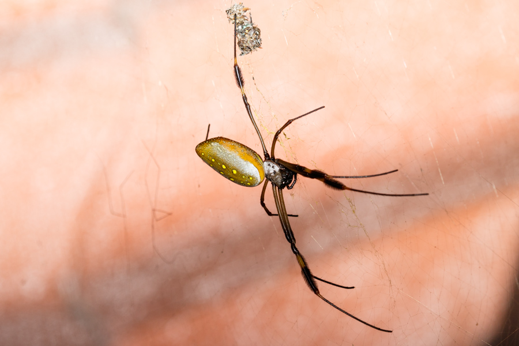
Now find how far the golden orb spider at <278, 177> is from the point at <259, 252>. Use a full sentence.
Measured point to point, the point at <259, 252> and the golden orb spider at <278, 177> are 31 mm apart.
How far away does the point at <259, 252> sit from the point where this was shot? Use a full sentence.
The distance between the lens and the point at <259, 252> is 116 mm.
Find the distance between the point at <180, 282> and the camera. Use a full sentence.
In this image, the depth of the point at <180, 282> is roughly 120 mm.
Say the depth of the golden orb spider at <278, 177>. Use a full sentence.
The golden orb spider at <278, 177> is at a depth of 102 mm.
Could you tell me how far apart the point at <7, 294> and the point at <180, 282> really are? Use a full sentence.
The distance from the point at <7, 294> to the point at <180, 282> is 60 mm.
Could you estimate how far the point at <7, 294> is from the camera? Use a full sentence.
From the lens, the point at <7, 294> is about 116 mm away.
